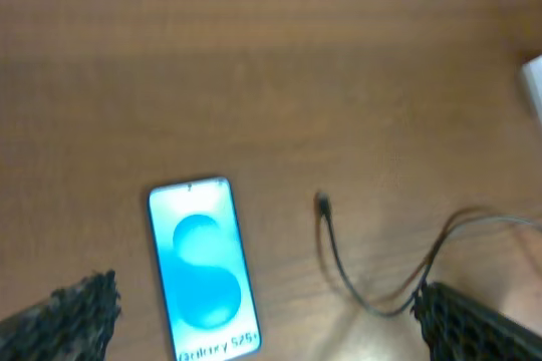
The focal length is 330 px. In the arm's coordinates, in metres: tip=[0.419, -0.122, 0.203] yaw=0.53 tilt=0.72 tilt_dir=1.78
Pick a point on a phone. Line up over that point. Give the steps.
Phone: pixel (214, 325)
Where the gripper would land: (210, 266)
Gap right in the picture: about 0.007 m
Gap up in the picture: about -0.050 m
Picture right, in the arm's axes = (cos(yaw), sin(yaw)) = (cos(0.53), sin(0.53)) = (0.863, 0.506)
Picture up, in the arm's axes = (-sin(yaw), cos(yaw)) = (-0.506, 0.863)
Move = gap right * picture right + gap up * picture up = 0.007 * (0.863, 0.506) + (-0.050) * (-0.506, 0.863) = (0.031, -0.040) m
Target = tip + move = (0.419, -0.122) + (0.031, -0.040) = (0.450, -0.162) m
Distance to move = sqrt(0.031^2 + (-0.040)^2) = 0.051 m
Already lined up (within 0.02 m)? 0.051 >= 0.02, so no
